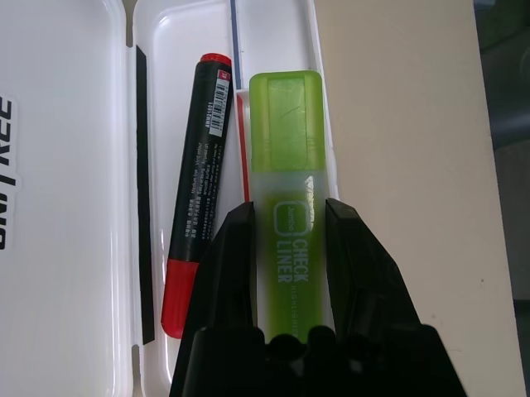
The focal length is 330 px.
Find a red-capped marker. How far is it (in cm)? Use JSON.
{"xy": [195, 190], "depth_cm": 13.9}
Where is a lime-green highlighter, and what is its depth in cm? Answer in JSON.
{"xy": [286, 140], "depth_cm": 10.7}
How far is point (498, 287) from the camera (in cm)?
13.3
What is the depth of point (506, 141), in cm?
30.6
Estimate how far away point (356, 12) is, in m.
0.159
